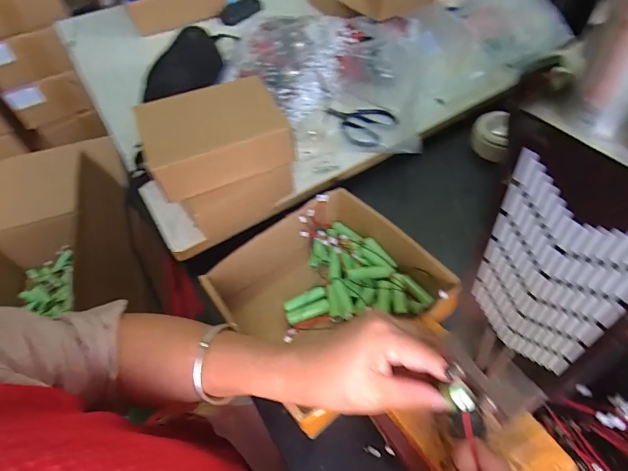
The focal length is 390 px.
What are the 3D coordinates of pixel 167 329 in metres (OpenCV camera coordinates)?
(-0.123, 0.080, 0.343)

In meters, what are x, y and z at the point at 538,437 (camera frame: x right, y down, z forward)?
(0.160, 0.144, 0.260)

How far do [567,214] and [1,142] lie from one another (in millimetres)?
1997

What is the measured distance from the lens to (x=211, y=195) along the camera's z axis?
48.3 centimetres

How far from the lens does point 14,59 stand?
1439 millimetres

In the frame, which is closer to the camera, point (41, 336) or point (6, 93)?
point (41, 336)

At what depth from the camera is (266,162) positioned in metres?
0.477

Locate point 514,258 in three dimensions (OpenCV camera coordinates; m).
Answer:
(0.082, 0.009, 0.150)

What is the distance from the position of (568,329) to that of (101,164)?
0.879 metres

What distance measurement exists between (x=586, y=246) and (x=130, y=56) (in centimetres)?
101.3

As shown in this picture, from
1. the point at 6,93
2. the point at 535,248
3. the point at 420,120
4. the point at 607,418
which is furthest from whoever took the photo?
the point at 6,93

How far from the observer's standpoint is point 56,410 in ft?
0.865

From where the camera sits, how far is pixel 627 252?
0.105m

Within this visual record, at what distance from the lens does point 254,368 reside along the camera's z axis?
28.8 centimetres

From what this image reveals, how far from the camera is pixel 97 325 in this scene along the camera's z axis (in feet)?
1.100

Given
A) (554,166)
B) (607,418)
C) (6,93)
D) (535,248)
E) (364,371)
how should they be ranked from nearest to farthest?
(554,166) < (535,248) < (364,371) < (607,418) < (6,93)

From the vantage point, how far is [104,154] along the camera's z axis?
0.826 meters

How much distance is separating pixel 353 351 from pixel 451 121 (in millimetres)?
479

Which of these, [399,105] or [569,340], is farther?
[399,105]

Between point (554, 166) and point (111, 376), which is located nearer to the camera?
point (554, 166)

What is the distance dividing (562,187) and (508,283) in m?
0.061

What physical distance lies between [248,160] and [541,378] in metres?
0.378

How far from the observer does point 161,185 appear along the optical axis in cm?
45.9
